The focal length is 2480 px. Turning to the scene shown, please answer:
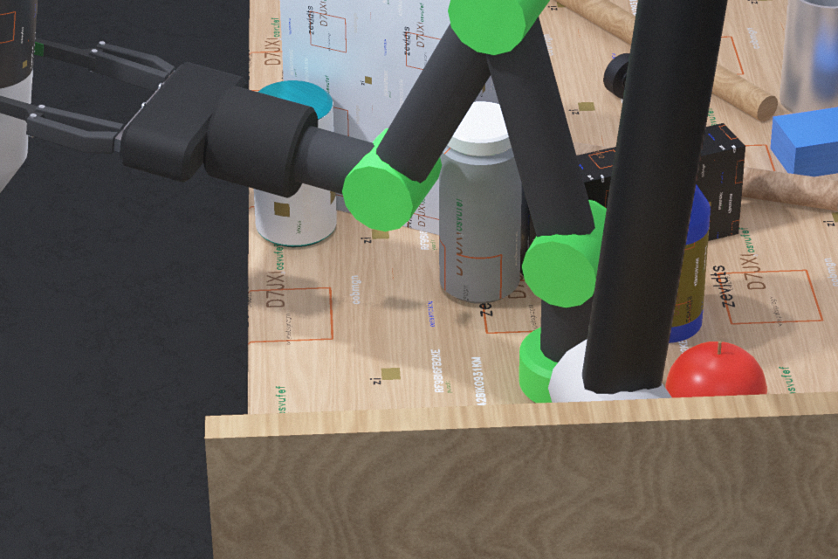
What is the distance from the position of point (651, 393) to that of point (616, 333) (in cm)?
4.9

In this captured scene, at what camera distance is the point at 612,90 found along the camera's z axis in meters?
2.178

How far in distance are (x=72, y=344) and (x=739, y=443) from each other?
1.760m

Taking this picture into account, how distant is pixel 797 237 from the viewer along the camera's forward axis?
2010 millimetres

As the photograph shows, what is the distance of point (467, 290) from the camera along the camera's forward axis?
1924mm

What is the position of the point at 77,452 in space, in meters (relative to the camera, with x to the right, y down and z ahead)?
(-0.395, 0.200, 2.863)

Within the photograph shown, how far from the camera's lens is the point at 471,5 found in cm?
166.3

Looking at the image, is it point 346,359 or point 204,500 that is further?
point 204,500

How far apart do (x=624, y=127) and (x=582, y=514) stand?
0.741ft

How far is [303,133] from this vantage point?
1827 millimetres

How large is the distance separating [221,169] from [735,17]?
67.0cm

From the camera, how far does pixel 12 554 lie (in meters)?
2.719

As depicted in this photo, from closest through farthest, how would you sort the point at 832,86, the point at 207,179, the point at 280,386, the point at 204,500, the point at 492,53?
1. the point at 492,53
2. the point at 280,386
3. the point at 832,86
4. the point at 204,500
5. the point at 207,179

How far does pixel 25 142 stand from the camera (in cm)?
191.9

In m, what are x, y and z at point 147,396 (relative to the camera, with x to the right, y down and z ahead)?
(-0.323, 0.140, 2.949)

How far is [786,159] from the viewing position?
2.086m

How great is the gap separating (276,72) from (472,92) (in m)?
0.530

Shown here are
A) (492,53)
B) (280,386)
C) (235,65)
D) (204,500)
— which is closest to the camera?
(492,53)

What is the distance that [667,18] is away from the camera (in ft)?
4.563

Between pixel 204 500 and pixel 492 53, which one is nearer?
pixel 492 53

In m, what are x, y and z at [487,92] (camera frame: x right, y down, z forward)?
(0.054, -0.148, 1.959)

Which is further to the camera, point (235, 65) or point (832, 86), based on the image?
point (235, 65)

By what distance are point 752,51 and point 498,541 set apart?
3.124ft
